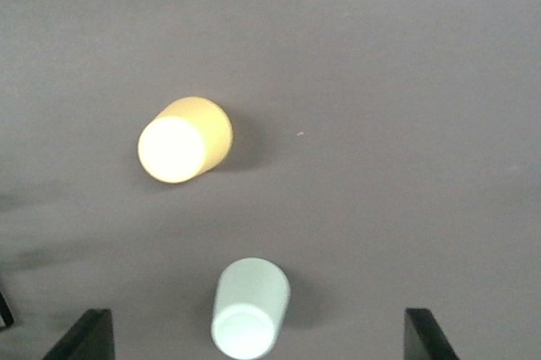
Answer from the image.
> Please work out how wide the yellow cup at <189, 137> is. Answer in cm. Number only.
6.3
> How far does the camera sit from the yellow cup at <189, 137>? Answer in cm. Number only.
41.2
